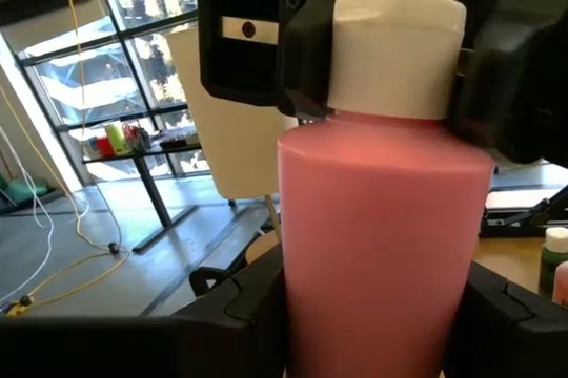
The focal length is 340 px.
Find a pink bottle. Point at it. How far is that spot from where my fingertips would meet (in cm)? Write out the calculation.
Where the fingertips would meet: at (356, 251), depth ≈ 11.0 cm
Pink bottle: at (386, 182), depth ≈ 5.9 cm
Forward = object depth - fingertip depth = 5.9 - 11.0 = -5.1 cm
Right of the fingertips ≈ 0.0 cm
Down from the fingertips ≈ -2.1 cm
Straight-line distance = √(forward² + right² + down²) = √((-5.1)² + 0.0² + (-2.1)²) = 5.5 cm
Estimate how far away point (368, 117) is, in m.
0.066
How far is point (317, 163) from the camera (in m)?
0.062
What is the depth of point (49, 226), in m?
3.437
